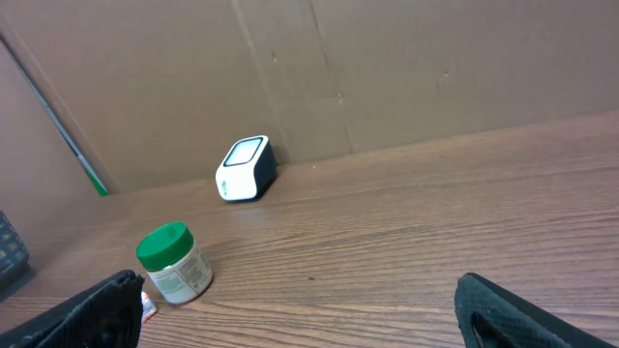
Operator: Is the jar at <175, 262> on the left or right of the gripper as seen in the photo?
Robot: Left.
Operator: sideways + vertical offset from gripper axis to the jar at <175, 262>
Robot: Left: 157 mm / down: 180 mm.
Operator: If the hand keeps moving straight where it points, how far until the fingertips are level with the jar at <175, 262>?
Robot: 220 mm.
